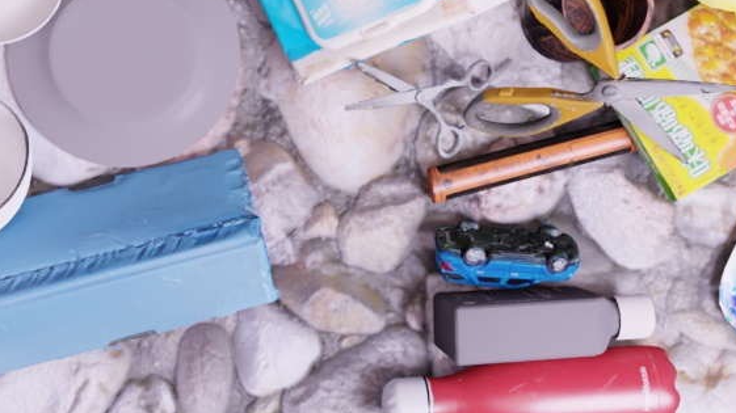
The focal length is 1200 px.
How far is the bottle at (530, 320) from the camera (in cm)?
97.7
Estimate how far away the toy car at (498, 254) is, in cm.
98.7
